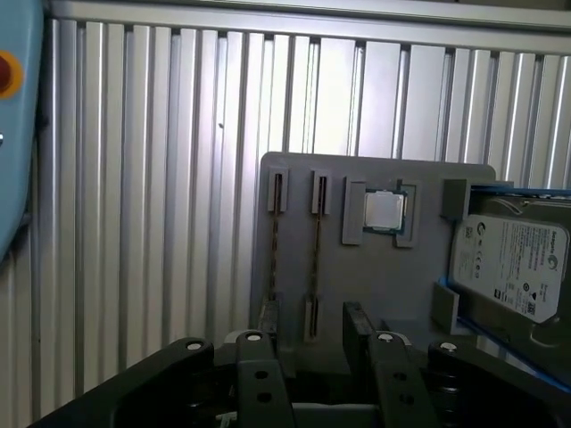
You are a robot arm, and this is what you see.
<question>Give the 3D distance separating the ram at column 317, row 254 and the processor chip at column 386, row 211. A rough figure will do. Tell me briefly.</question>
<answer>approx 0.07 m</answer>
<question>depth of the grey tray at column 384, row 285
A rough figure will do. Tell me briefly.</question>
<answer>Somewhere near 0.31 m.</answer>
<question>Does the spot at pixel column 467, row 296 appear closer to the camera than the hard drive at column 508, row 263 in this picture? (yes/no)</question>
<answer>No.</answer>
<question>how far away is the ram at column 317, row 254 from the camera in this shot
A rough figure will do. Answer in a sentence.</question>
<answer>The ram at column 317, row 254 sits about 0.31 m away.</answer>
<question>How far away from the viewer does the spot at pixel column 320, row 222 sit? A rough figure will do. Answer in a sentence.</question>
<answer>The depth is 0.30 m.</answer>
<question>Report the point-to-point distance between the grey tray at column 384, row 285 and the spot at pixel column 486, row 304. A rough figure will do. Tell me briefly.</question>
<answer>Somewhere around 0.08 m.</answer>
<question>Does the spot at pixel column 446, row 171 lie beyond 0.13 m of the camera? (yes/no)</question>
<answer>Yes.</answer>
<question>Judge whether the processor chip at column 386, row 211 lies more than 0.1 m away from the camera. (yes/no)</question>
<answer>Yes.</answer>
